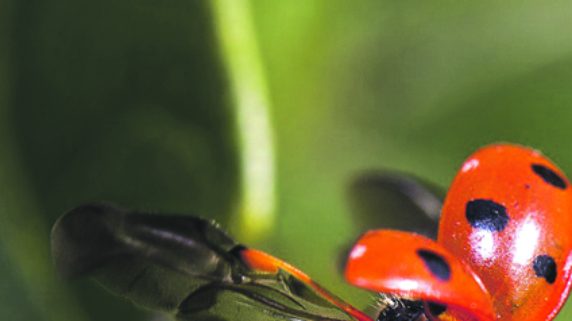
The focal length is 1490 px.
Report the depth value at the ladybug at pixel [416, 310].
The ladybug at pixel [416, 310] lies at roughly 0.036 m from the camera.
